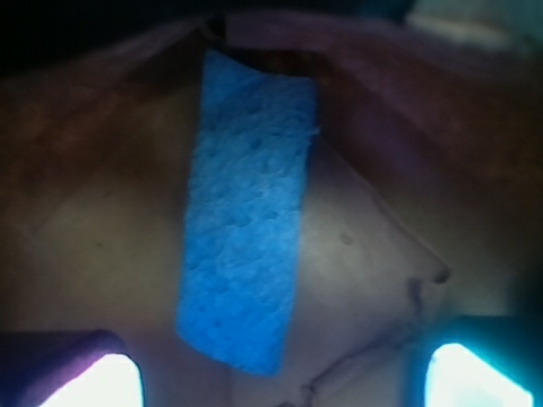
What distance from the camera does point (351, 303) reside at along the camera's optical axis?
97mm

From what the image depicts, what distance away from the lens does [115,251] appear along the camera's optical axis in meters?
0.10

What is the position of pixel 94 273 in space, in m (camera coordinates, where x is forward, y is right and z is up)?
(0.099, -0.048, -0.019)

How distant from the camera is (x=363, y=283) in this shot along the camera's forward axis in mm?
97

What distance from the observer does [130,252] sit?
10.0 centimetres

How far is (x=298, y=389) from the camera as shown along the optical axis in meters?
0.09

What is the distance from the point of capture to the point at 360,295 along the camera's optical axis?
3.81 inches

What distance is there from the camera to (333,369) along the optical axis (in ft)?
0.31

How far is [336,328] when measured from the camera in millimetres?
96

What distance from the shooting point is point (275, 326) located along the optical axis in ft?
0.31
